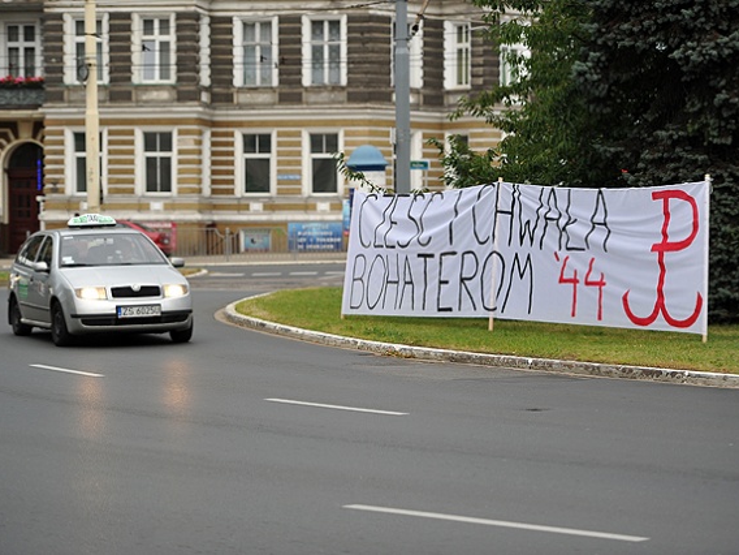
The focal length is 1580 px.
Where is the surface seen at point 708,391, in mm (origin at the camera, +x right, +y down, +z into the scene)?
(3242, 1089, 15062)

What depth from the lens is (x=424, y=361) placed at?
1842 cm

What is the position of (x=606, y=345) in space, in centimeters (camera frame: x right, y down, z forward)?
(281, 81, 1865)

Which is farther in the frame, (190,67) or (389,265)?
(190,67)

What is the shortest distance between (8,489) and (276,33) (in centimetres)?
4624

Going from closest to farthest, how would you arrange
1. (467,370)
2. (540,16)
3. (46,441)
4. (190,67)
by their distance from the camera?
(46,441) → (467,370) → (540,16) → (190,67)

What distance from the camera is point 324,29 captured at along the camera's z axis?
2158 inches

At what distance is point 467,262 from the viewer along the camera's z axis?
2202 cm

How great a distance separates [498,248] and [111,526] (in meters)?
13.6

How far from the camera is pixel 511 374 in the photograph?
16.7m

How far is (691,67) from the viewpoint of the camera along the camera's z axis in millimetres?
21671

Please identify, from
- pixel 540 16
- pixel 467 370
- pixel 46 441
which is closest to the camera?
pixel 46 441

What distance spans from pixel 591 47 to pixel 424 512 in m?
15.4

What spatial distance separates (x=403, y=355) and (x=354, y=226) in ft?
17.9

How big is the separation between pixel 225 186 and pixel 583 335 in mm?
36140

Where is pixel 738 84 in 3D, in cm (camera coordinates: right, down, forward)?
(507, -265, 2163)

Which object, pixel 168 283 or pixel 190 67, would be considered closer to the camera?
pixel 168 283

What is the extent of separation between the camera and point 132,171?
5459 centimetres

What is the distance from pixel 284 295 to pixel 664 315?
1184cm

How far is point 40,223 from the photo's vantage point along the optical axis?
184 ft

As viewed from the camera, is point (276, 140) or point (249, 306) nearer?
point (249, 306)

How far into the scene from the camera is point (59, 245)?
2138 cm

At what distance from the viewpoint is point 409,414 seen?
13115mm
